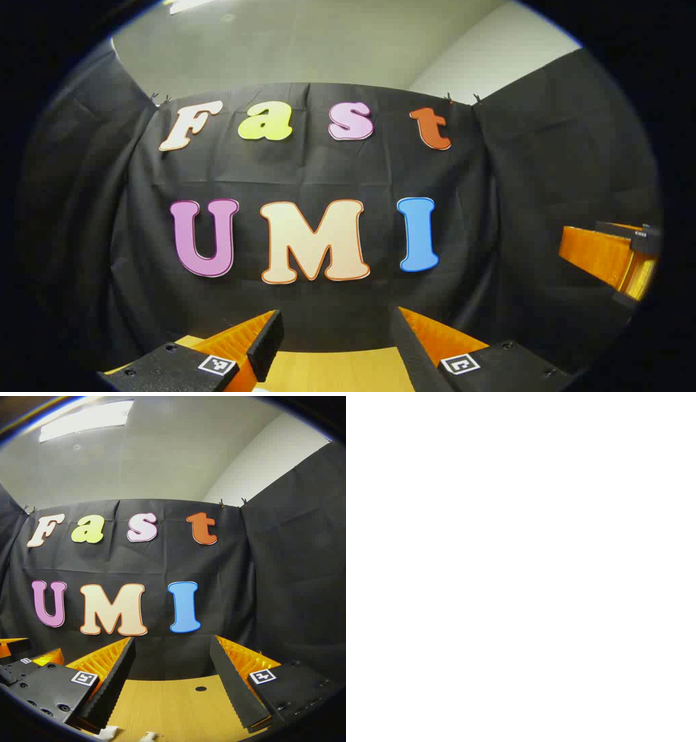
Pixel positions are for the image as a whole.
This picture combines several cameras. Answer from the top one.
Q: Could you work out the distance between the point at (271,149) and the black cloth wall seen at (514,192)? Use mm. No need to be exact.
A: The Euclidean distance from the point at (271,149) to the black cloth wall seen at (514,192) measures 1077 millimetres.
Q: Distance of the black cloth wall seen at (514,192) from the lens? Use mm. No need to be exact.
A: From the lens, the black cloth wall seen at (514,192) is about 795 millimetres away.
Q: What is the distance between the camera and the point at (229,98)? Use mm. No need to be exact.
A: The estimated depth of the point at (229,98) from the camera is 825 millimetres.
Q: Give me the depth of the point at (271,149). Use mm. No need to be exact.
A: From the look of it, the point at (271,149) is 768 millimetres from the camera.
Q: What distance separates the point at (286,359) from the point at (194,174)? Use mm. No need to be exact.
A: The distance separating the point at (286,359) and the point at (194,174) is roughly 828 millimetres.
